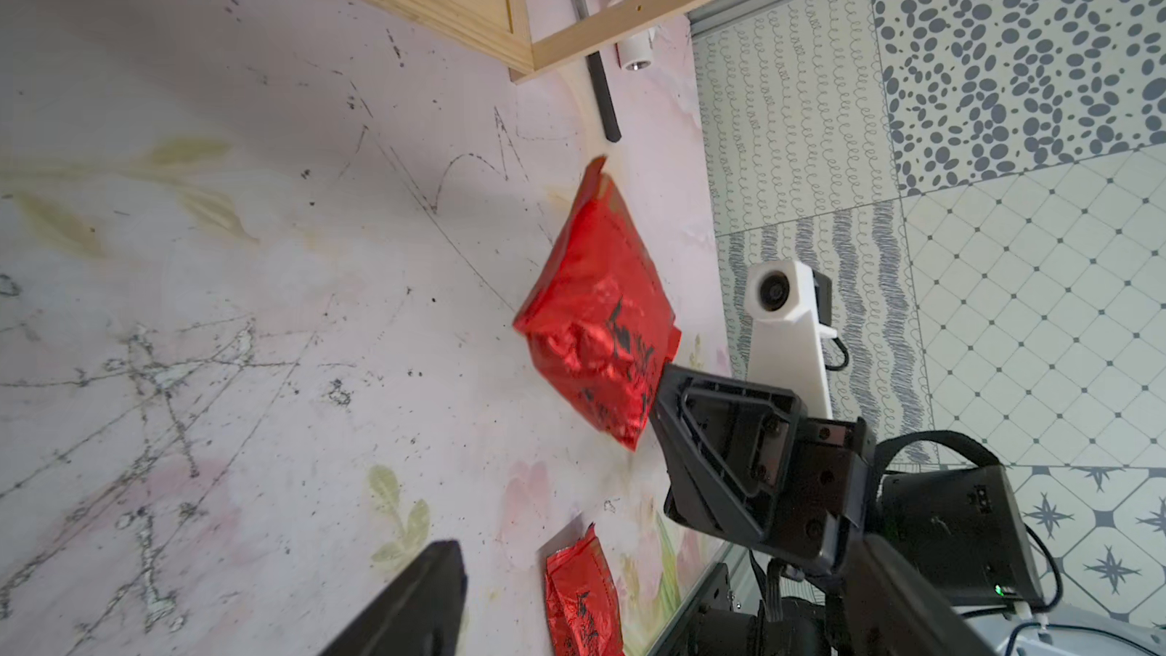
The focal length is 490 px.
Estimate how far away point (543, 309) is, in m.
0.12
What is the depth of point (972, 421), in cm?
66.1
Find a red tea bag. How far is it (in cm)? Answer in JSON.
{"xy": [584, 605], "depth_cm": 34.0}
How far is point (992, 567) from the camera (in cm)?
22.7
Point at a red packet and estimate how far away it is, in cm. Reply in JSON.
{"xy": [593, 321], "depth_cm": 12.8}
